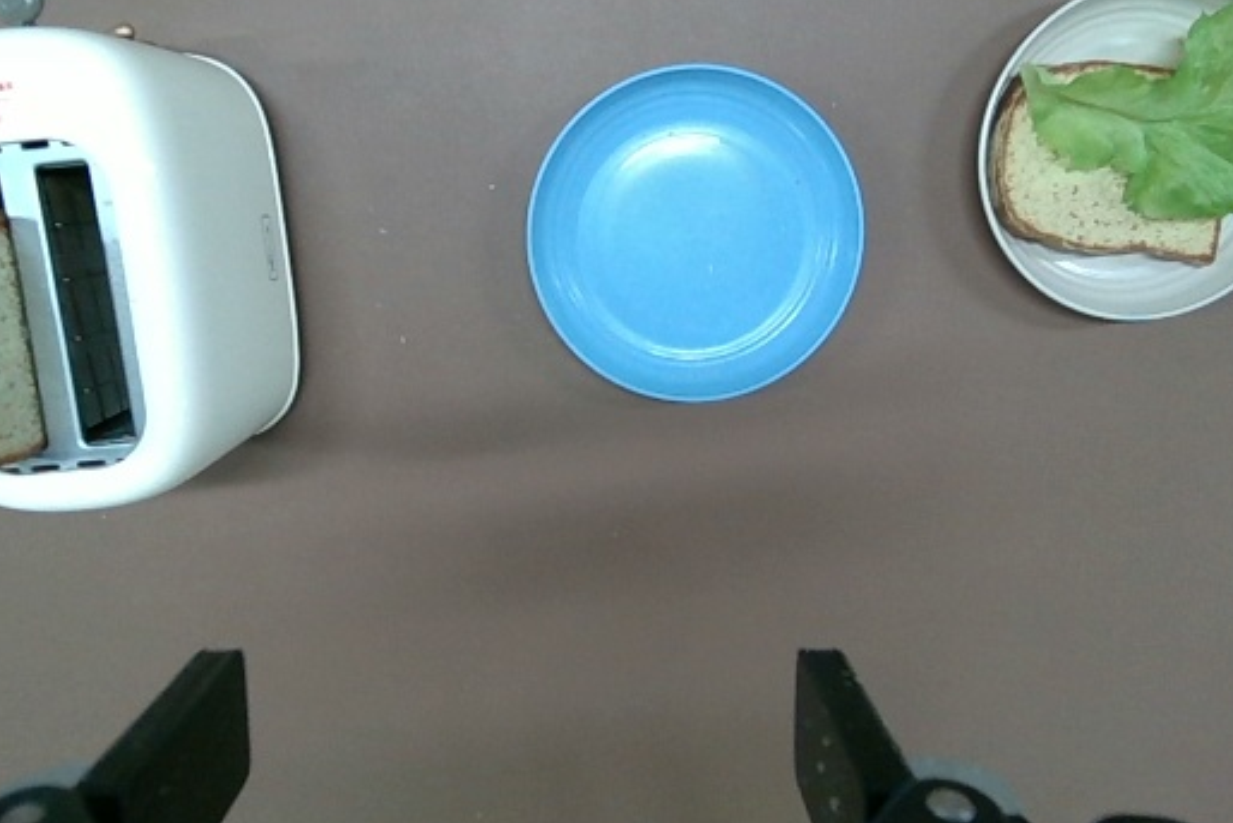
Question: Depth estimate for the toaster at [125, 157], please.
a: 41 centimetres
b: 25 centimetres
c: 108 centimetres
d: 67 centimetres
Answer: a: 41 centimetres

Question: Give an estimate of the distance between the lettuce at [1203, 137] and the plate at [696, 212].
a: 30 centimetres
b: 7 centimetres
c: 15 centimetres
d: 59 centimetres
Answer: a: 30 centimetres

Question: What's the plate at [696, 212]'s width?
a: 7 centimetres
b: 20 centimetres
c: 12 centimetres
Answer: b: 20 centimetres

